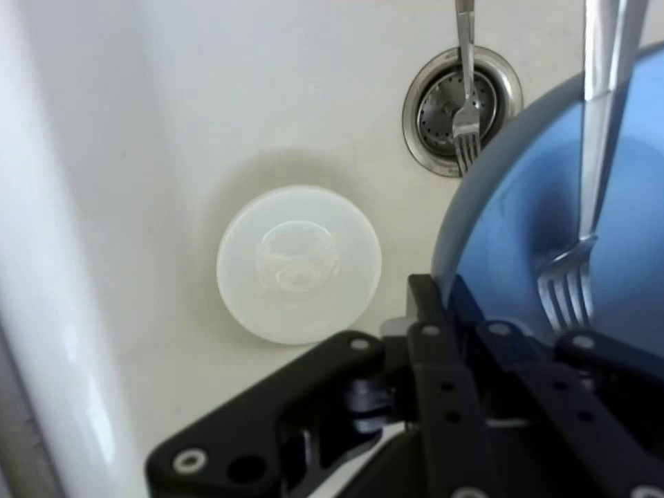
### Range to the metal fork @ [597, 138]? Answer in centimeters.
14.3 centimeters

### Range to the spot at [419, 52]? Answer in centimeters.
42.3 centimeters

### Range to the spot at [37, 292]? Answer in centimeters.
23.0 centimeters

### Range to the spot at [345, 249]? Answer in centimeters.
43.1 centimeters

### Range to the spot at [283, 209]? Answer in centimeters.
41.3 centimeters

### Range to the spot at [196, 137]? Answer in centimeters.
40.7 centimeters

